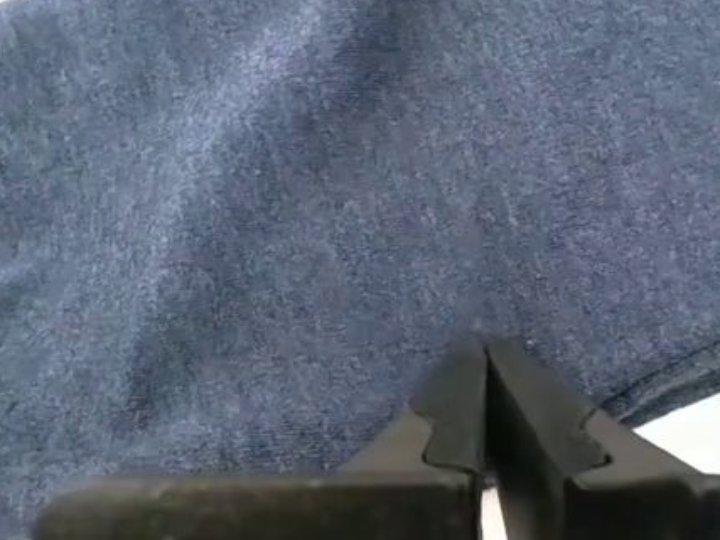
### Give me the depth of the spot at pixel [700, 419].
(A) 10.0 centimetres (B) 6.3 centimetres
A

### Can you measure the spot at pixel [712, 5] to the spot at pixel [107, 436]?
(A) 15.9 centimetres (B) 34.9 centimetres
A

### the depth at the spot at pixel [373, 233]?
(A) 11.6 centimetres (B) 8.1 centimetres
A

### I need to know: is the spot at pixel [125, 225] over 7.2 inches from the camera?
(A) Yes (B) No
B

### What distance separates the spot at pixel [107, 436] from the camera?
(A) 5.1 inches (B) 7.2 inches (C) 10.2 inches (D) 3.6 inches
A

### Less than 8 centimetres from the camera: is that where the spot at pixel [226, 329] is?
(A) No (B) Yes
A

